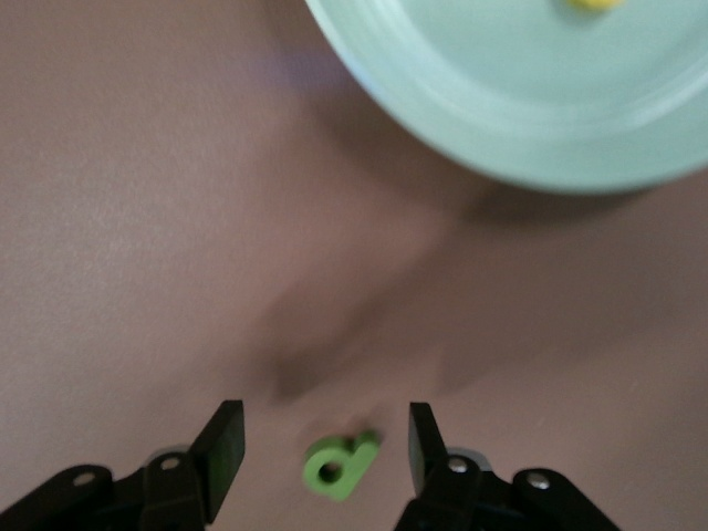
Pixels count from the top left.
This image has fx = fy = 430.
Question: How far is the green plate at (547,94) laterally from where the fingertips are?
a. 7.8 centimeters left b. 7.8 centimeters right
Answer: b

